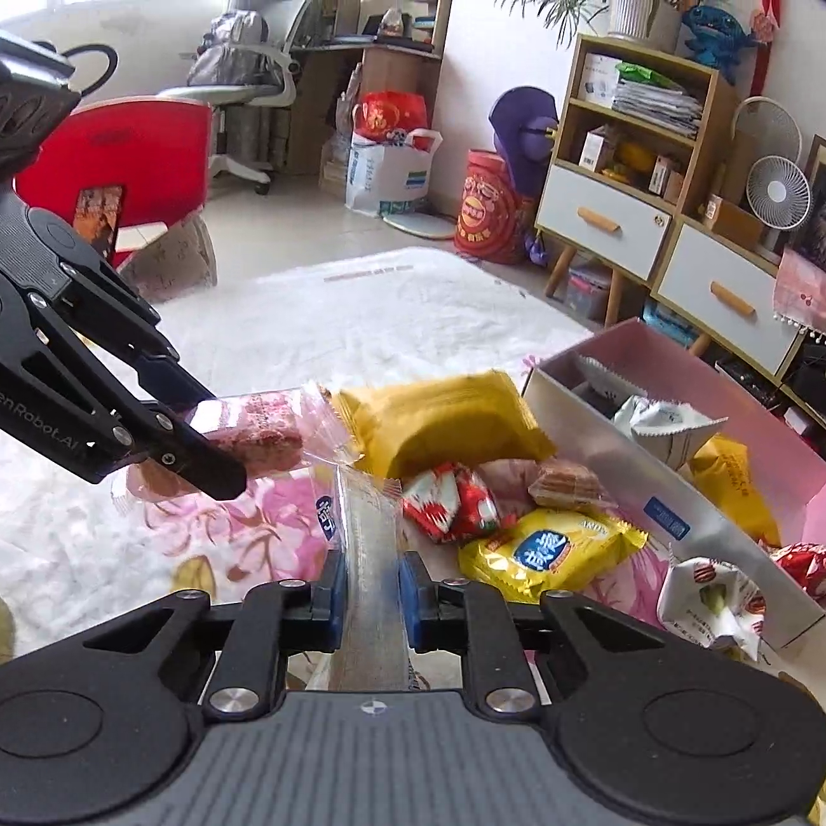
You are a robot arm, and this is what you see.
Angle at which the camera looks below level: 38 degrees
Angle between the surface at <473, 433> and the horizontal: 68 degrees
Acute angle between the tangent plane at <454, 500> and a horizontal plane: 12 degrees
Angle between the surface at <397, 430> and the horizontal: 31 degrees
